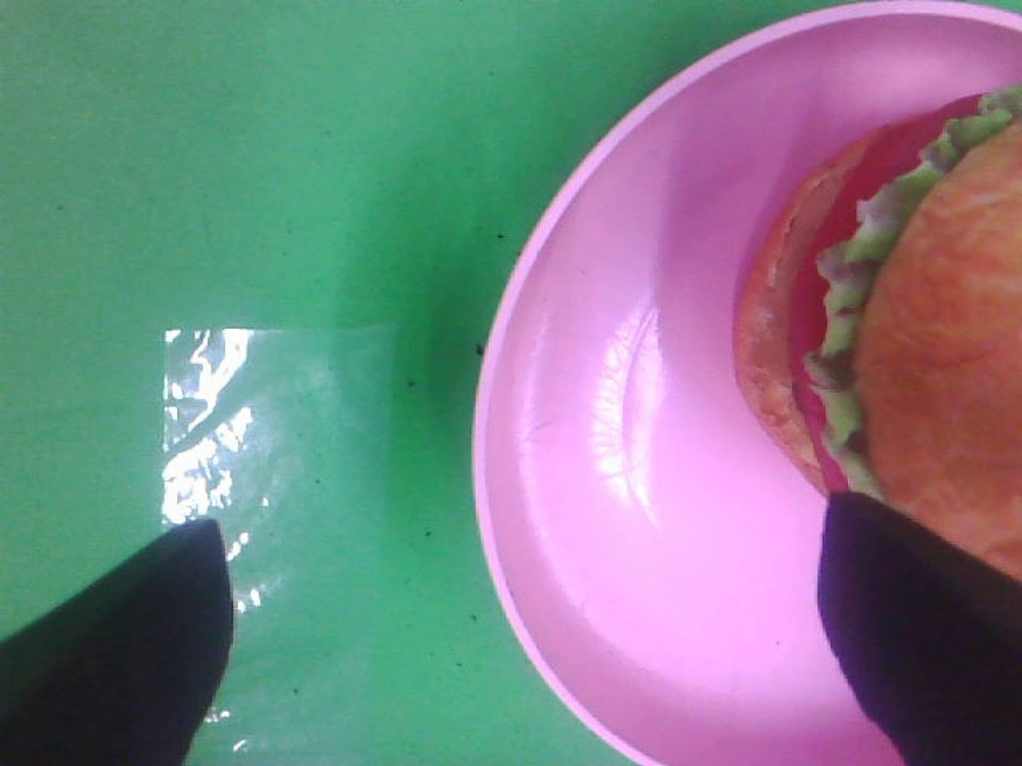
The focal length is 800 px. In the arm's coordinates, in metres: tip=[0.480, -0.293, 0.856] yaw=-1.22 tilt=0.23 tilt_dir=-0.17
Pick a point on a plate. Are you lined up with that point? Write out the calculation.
Plate: pixel (625, 525)
Going straight down, the gripper lands at: (461, 408)
Error right in the picture ≈ 0.045 m
Error up in the picture ≈ -0.034 m
Picture right, in the arm's axes = (cos(yaw), sin(yaw)) = (cos(-1.22), sin(-1.22)) = (0.344, -0.939)
Picture up, in the arm's axes = (-sin(yaw), cos(yaw)) = (0.939, 0.344)
Move = error right * picture right + error up * picture up = 0.045 * (0.344, -0.939) + (-0.034) * (0.939, 0.344) = (-0.016, -0.054) m
Target = tip + move = (0.480, -0.293) + (-0.016, -0.054) = (0.464, -0.347) m
Distance to move = sqrt((-0.016)^2 + (-0.054)^2) = 0.056 m
Lined up (within 0.02 m)? 0.056 >= 0.02, so no
